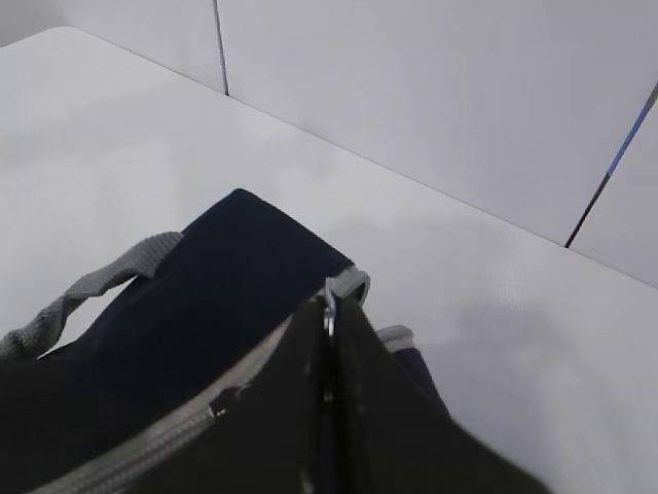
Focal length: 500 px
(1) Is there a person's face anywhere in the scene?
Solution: No, there is no face in view.
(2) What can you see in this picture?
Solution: A dark fabric item with grey straps or trim lies on a pale surface by a pale panelled wall, with a dark gripper in front.
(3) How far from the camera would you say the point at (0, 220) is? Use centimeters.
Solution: Approximately 45.5 centimetres
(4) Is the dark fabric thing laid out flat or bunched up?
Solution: Bunched up
